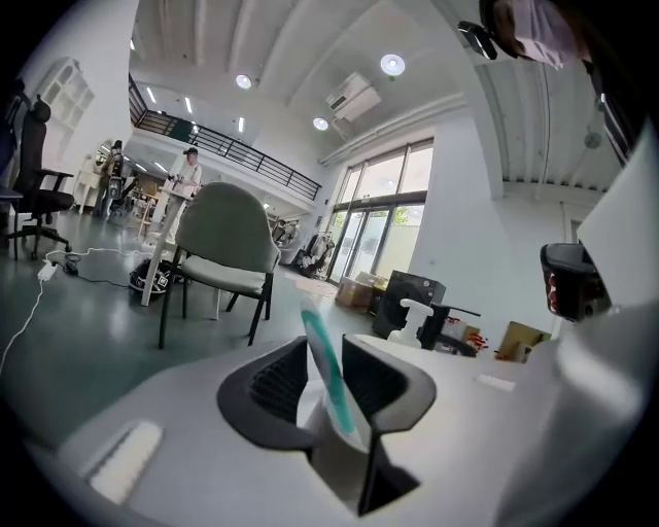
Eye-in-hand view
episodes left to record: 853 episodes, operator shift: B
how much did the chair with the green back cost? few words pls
Can't tell from the photo

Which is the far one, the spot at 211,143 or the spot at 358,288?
the spot at 211,143

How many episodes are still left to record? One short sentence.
There are 853 episodes left to record.

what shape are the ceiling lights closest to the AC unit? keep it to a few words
Round discs

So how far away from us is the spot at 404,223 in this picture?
3.32 metres

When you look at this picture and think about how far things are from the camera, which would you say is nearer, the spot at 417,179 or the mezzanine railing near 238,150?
the spot at 417,179

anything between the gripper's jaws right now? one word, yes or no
Yes

